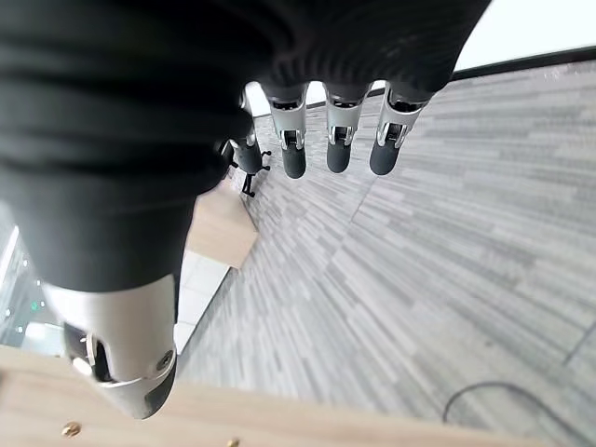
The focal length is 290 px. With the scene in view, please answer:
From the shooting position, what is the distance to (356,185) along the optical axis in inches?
57.01

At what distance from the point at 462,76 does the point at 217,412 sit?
1.391 m

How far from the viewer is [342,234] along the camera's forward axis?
1377 mm

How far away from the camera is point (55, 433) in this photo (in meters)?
0.205

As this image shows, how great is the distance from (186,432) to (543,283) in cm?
75.8

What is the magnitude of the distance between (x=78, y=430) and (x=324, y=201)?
61.03 inches

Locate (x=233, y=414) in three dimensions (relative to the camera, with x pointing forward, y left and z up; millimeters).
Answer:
(252, 43, -154)

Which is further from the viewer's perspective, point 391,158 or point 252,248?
point 252,248

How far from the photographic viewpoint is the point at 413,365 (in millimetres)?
802

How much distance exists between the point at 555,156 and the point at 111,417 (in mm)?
1006

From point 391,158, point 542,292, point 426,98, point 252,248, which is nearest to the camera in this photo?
point 426,98

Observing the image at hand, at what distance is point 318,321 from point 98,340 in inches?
49.36

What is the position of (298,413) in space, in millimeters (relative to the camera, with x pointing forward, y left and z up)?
(277, -14, -169)

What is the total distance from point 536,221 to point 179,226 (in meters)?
0.894

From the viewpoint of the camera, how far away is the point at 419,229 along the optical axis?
3.259 ft

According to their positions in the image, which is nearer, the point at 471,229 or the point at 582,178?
the point at 582,178

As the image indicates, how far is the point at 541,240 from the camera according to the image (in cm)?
66.8

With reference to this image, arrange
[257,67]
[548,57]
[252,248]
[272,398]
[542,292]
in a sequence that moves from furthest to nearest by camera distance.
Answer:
[252,248], [548,57], [542,292], [272,398], [257,67]

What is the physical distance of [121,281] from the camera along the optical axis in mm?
58

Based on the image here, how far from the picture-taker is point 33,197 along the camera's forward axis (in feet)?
0.162

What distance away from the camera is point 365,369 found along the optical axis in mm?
937

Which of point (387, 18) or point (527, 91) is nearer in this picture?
point (387, 18)

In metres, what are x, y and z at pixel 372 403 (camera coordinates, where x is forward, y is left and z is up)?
(0.861, -0.265, -0.494)
